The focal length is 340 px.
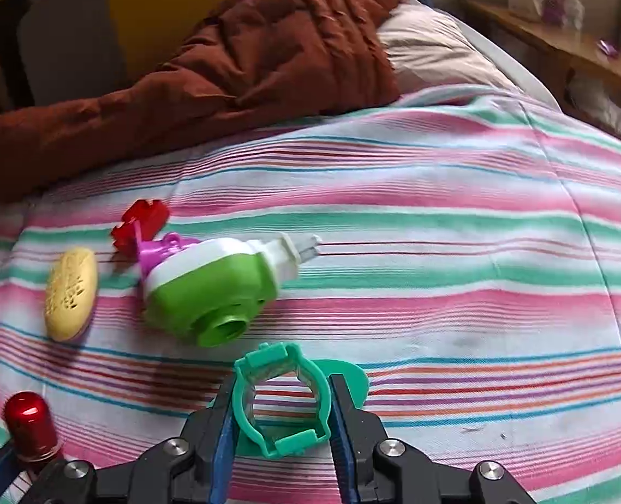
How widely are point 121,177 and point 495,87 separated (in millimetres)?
408

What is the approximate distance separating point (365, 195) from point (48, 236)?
28.1 cm

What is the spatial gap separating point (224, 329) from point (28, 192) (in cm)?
35.8

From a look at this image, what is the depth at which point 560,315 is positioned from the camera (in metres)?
0.157

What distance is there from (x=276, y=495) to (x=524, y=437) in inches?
4.85

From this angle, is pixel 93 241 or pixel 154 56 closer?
pixel 93 241

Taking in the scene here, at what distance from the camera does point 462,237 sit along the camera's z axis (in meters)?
0.197

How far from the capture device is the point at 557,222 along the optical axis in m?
0.197

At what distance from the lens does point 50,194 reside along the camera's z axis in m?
0.288

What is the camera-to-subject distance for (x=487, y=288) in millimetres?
173

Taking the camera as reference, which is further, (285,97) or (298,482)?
(285,97)

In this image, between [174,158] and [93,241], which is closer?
[93,241]

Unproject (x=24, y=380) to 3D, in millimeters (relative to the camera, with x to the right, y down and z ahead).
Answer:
(-198, 83, 157)

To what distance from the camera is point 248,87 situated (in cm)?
28.4

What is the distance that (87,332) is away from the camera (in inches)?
7.12

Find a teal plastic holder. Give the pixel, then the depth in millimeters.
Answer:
(269, 357), 104 millimeters

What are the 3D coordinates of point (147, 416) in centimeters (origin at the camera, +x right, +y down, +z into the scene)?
(-8.5, 8.5, 14.6)

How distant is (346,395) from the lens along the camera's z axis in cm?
10.0
